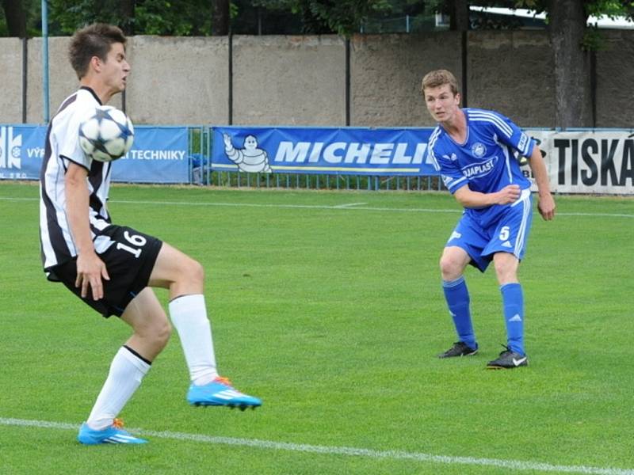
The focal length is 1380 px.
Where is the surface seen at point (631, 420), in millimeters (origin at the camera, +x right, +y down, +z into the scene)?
(1607, 938, 7055)

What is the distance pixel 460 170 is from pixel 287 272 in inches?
195

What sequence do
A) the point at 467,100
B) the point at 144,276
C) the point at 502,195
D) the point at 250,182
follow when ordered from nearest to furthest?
the point at 144,276, the point at 502,195, the point at 250,182, the point at 467,100

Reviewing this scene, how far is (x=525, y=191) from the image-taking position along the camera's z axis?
29.9 feet

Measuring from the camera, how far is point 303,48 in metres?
32.9

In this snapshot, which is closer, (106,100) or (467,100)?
(106,100)

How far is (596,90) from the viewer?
95.5 feet

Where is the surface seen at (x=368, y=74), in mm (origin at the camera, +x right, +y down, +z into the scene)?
(1188, -3803, 32062)

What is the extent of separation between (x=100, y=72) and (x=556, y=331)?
496cm

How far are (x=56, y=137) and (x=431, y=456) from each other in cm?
224

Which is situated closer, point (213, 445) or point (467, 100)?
point (213, 445)

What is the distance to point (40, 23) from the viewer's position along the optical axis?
69.2 m

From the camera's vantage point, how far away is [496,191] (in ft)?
30.0

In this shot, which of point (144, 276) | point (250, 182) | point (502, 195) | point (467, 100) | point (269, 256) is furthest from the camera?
point (467, 100)

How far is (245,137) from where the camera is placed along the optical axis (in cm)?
2528

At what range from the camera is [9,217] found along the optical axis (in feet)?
67.7

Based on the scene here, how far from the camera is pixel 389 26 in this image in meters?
65.6

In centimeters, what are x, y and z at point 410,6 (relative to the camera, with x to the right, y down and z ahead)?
(413, -1016, 6069)

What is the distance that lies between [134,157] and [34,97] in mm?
10699

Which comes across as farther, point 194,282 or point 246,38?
point 246,38

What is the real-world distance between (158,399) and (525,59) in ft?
77.0

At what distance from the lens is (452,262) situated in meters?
9.12

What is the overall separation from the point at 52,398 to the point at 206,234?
33.7 ft
